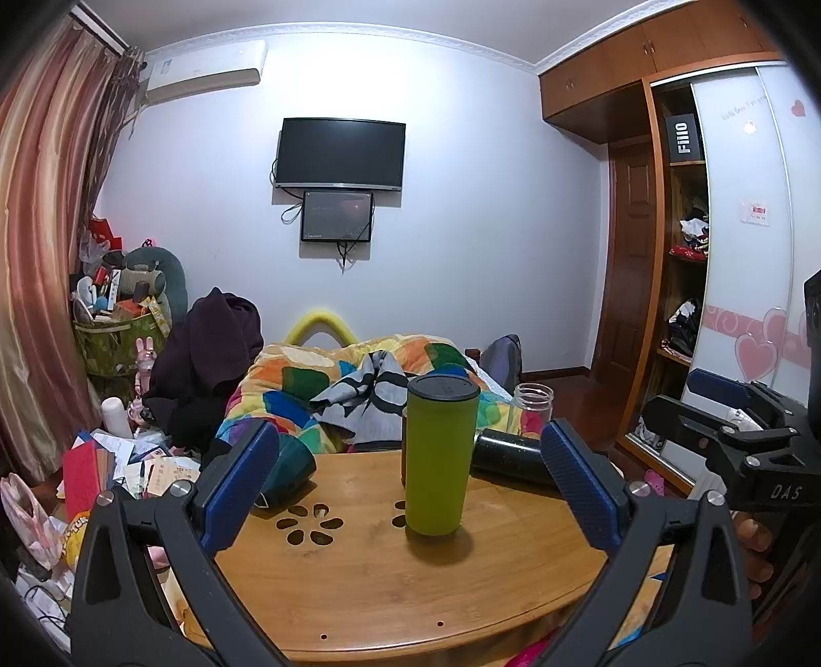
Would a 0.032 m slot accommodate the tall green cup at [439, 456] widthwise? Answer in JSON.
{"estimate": false}
